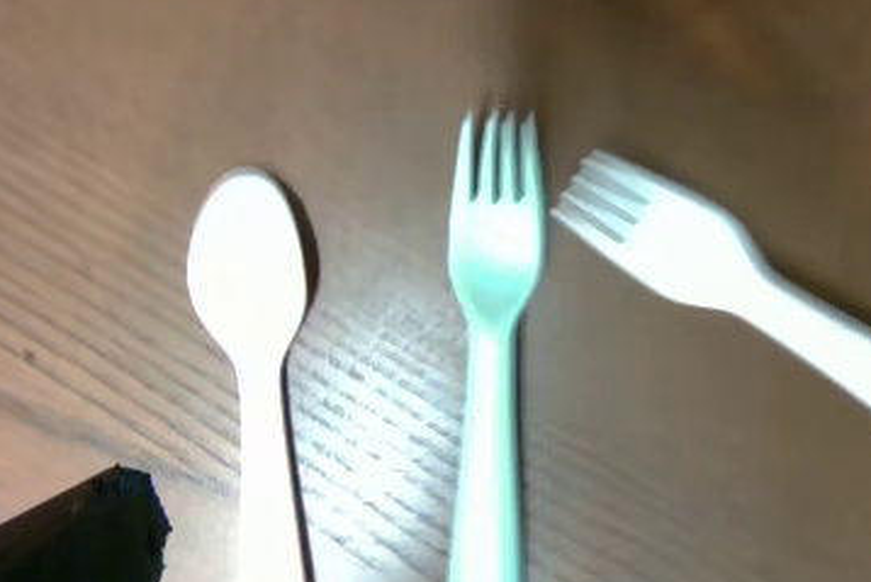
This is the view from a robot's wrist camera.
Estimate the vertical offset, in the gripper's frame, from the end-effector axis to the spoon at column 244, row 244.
down: 3.0 centimetres
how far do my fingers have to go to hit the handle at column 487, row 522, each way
left: 1.0 centimetres, then down: 10.5 centimetres, then forward: 9.9 centimetres
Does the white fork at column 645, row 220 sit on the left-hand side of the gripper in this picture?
no
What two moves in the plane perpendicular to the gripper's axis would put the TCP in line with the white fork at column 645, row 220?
right: 3.4 centimetres, then down: 2.0 centimetres
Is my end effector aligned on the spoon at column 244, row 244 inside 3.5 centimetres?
no
